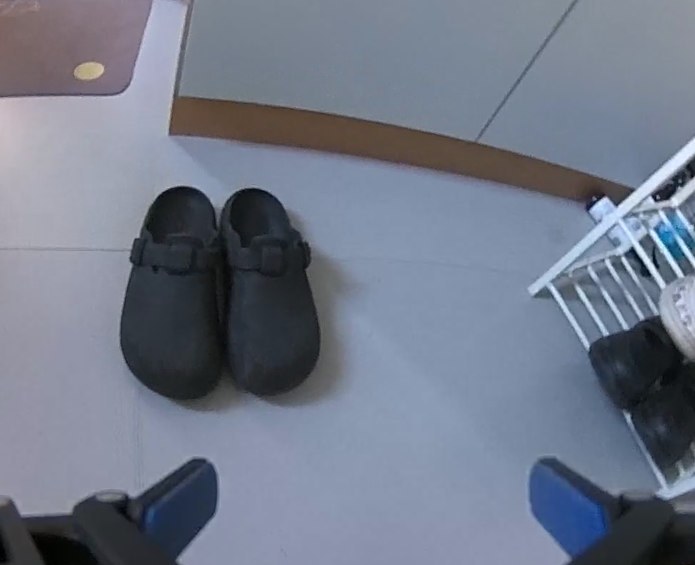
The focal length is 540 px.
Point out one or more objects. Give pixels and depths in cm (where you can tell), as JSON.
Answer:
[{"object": "brown doormat", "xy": [5, 50], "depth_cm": 78.5}, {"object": "white shoe rack", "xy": [686, 179]}]

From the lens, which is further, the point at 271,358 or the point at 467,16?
the point at 467,16

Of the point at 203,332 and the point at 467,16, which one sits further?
the point at 467,16

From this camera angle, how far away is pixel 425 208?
2.857ft

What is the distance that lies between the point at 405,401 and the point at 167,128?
1.829 ft

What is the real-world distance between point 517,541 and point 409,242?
465 millimetres

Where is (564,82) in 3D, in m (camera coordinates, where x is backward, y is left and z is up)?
(-0.756, -0.343, 0.330)

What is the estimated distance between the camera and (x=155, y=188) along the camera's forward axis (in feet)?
2.356

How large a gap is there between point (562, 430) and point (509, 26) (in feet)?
1.947

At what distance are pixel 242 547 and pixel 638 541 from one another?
0.511 metres

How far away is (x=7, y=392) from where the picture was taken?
19.73 inches

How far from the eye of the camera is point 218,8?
1.969 ft

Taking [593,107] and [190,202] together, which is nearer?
[190,202]

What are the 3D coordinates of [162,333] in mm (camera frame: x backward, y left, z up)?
(-542, 200, -51)

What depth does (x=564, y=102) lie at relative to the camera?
2.602 ft

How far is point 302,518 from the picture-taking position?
53.5cm

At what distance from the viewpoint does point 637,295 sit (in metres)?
0.914

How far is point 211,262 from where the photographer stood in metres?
0.586
